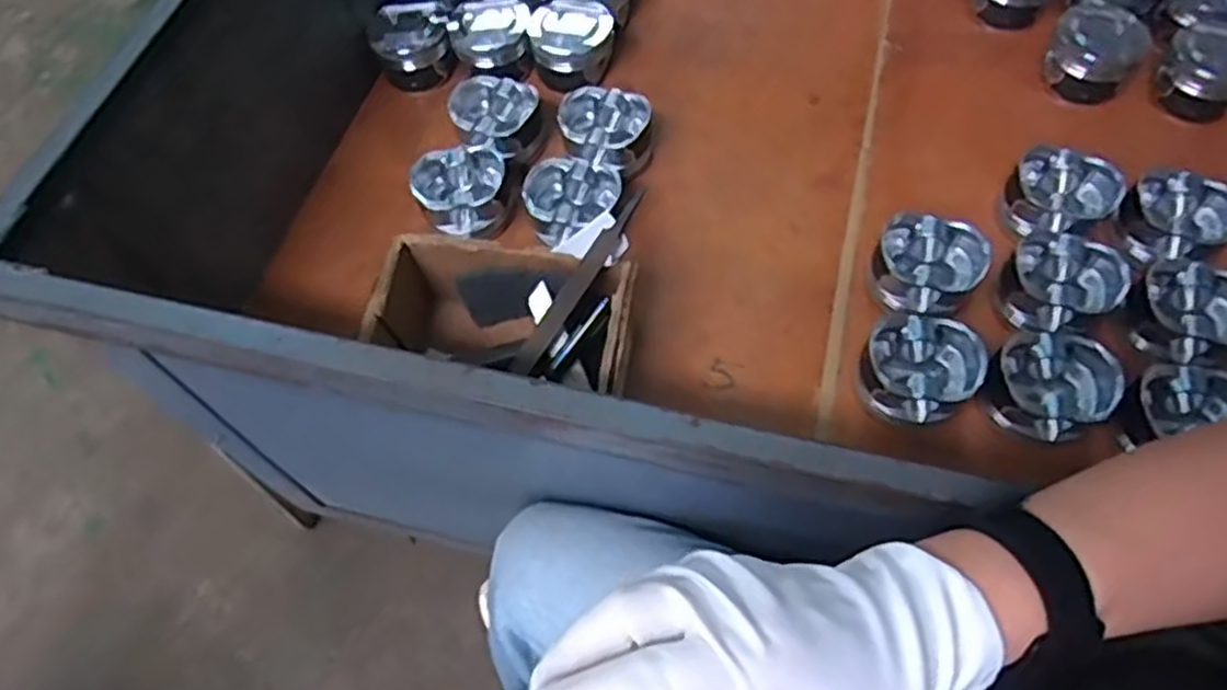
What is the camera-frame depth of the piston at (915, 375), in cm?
61.4
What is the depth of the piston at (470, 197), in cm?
72.8
